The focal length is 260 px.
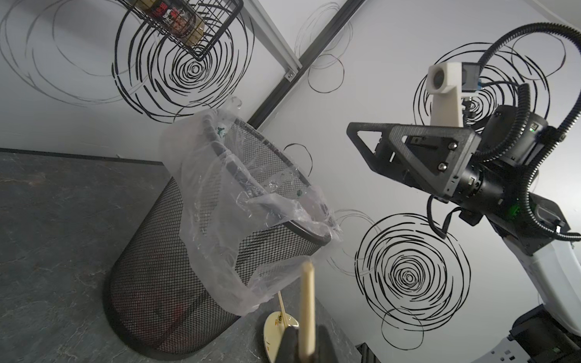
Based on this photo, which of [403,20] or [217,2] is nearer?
[217,2]

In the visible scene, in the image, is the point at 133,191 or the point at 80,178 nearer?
the point at 80,178

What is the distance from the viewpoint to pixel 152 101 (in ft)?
1.911

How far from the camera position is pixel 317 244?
286 millimetres

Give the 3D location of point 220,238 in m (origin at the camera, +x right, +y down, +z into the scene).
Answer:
(-0.067, 0.053, 0.258)

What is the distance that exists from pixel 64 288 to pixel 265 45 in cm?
61.4

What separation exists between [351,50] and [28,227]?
2.699 feet

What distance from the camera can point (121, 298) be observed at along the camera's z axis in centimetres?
34.2

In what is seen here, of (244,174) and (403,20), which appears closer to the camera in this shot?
(244,174)

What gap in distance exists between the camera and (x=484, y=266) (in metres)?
0.680

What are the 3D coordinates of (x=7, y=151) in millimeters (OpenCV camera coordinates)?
(-430, -43, 421)

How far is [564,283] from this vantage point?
1.085 feet

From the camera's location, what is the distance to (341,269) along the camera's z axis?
809 mm

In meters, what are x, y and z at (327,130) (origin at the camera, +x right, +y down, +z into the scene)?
(0.122, -0.152, 0.827)

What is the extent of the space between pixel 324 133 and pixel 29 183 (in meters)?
0.669

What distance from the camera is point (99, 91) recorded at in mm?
489

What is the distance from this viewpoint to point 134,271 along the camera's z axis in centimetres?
33.4

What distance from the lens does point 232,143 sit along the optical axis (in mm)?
416

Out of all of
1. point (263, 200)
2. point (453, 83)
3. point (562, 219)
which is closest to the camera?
point (263, 200)

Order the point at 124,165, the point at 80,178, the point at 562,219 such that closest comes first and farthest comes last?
the point at 562,219 → the point at 80,178 → the point at 124,165

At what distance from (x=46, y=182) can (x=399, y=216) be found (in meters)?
0.781

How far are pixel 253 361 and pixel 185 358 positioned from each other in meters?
0.129

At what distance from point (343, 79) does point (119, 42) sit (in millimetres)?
583
